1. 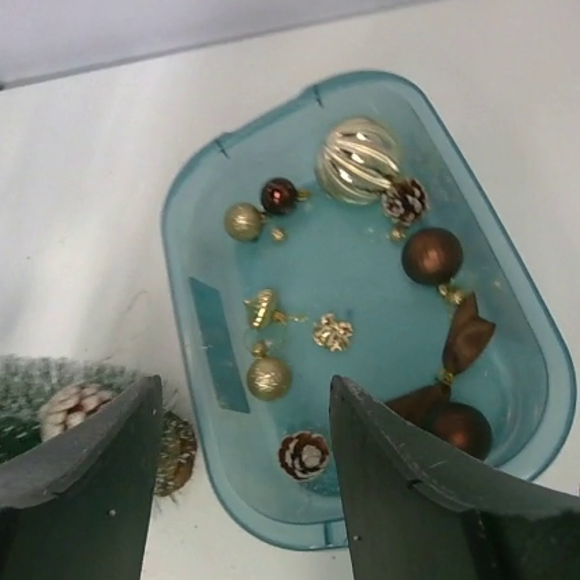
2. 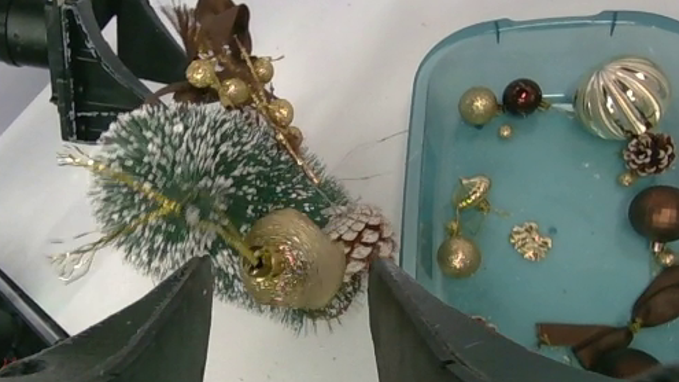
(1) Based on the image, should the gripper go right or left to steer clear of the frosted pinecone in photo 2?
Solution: left
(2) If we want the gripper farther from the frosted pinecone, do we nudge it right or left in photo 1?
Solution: right
